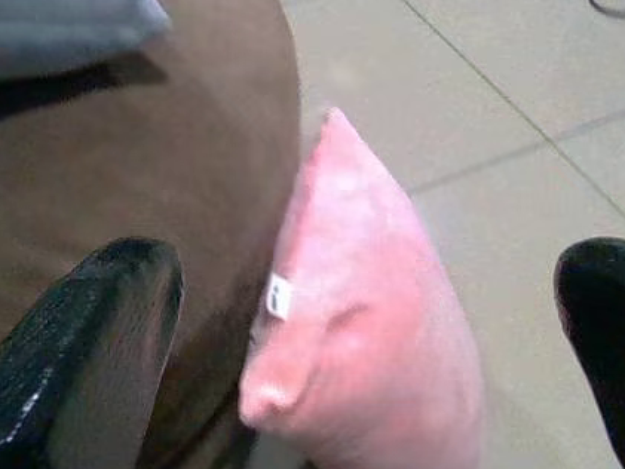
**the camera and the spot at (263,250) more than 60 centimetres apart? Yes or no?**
no

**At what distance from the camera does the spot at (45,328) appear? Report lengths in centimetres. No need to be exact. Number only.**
7

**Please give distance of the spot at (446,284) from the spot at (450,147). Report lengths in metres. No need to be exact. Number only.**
0.49

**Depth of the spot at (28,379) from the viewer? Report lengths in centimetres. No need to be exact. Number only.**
6

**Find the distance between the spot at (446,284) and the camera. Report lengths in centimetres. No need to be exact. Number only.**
58

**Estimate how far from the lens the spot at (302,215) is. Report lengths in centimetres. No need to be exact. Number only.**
50

